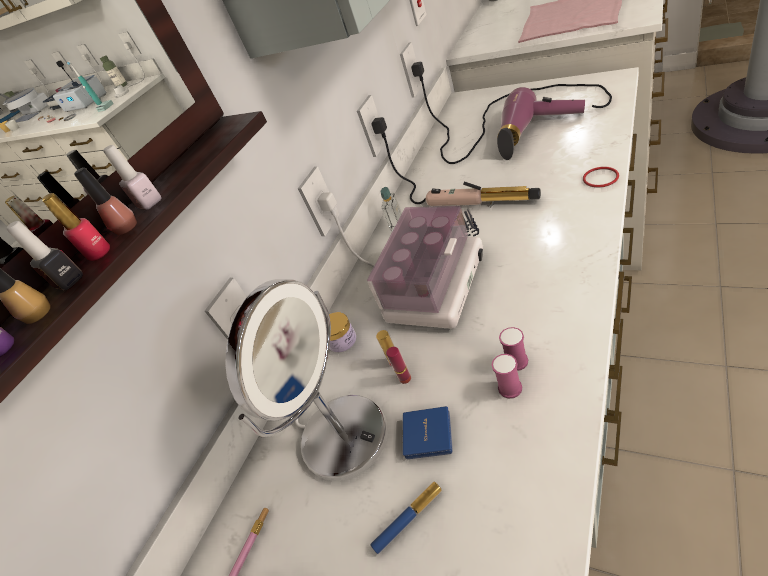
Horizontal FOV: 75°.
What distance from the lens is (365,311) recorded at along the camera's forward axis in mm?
962

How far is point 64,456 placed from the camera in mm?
563

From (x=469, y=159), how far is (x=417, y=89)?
264mm

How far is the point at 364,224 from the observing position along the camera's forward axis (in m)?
1.102

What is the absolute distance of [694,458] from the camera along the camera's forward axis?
52.91 inches

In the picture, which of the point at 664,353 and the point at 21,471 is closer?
the point at 21,471

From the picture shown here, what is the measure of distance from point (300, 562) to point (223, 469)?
0.189m

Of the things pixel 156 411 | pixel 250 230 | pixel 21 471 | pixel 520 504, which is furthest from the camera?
pixel 250 230

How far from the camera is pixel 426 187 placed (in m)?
1.203

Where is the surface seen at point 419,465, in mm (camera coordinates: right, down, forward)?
(50, 251, 705)

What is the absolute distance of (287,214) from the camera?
35.03 inches

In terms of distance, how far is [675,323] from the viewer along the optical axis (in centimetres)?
164.8

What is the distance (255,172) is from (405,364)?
395mm

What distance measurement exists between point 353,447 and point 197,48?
61.1 cm

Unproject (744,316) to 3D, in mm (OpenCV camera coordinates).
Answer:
(1150, 91, 1590)

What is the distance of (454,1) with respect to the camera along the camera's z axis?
5.123 ft

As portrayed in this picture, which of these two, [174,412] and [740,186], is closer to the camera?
[174,412]

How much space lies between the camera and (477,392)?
2.492ft

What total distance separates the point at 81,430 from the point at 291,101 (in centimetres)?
61.2

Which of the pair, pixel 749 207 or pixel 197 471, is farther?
pixel 749 207

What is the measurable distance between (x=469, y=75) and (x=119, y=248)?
1.301 meters

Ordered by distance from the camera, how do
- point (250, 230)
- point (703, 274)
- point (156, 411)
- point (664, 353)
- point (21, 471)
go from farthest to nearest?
point (703, 274)
point (664, 353)
point (250, 230)
point (156, 411)
point (21, 471)

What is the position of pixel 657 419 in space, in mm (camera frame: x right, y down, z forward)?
(794, 382, 1446)
